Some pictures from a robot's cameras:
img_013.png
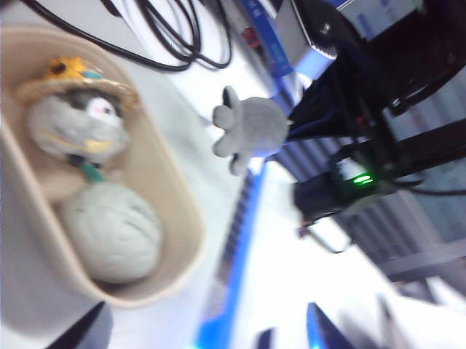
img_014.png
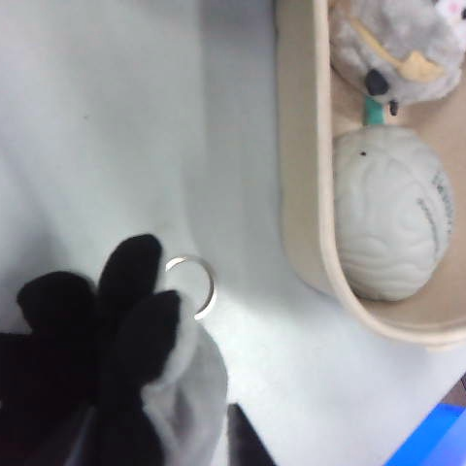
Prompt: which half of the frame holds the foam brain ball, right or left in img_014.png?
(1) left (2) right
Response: 2

